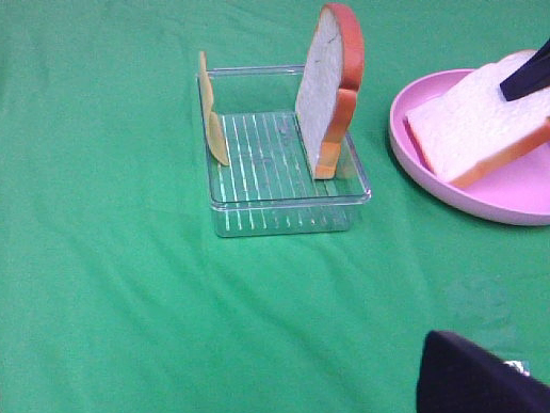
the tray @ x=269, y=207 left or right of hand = right
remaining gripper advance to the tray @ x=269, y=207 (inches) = 12.3
